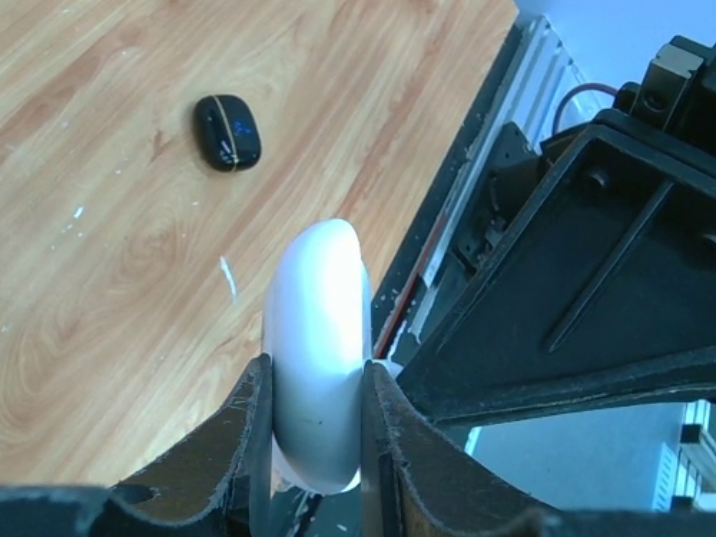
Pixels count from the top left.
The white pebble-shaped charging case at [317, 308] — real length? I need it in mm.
It's about 64 millimeters long.
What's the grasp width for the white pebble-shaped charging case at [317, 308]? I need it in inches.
That'd be about 0.9 inches.
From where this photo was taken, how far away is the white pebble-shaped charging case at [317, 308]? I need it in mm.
About 138 millimeters.
